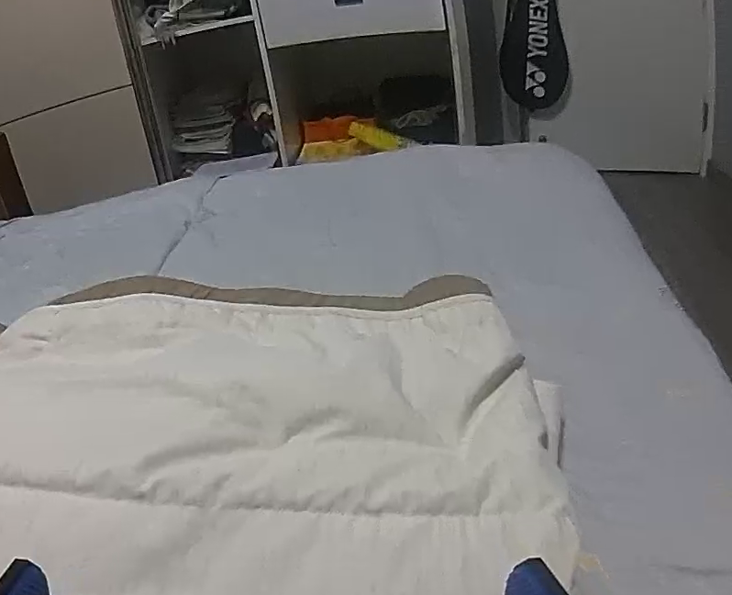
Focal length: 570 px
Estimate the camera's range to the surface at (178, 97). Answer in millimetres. 1817
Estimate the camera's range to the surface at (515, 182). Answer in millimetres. 814
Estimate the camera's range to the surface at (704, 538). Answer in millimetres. 287
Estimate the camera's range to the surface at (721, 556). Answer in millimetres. 272
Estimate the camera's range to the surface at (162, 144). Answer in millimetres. 1634
